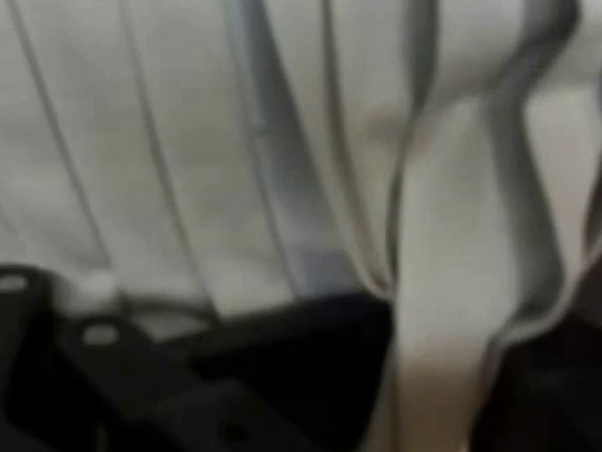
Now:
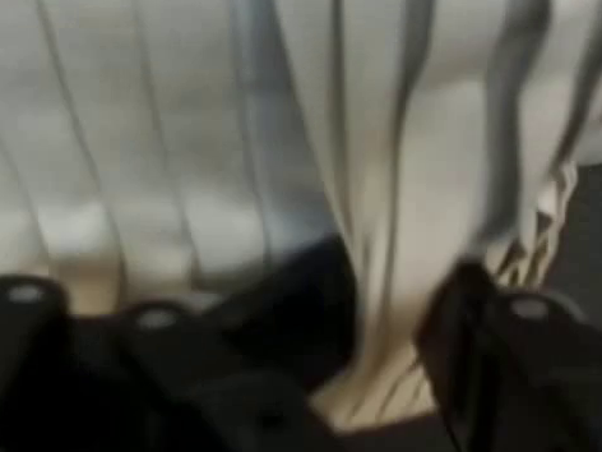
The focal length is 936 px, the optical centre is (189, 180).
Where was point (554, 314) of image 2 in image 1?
on the gripper
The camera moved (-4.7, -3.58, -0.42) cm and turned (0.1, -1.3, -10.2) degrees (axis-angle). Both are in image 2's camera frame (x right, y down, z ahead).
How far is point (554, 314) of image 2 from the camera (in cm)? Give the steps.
Same point in image 1: it moves with the camera, so can't triangulate
Depth ≈ 13.9 cm
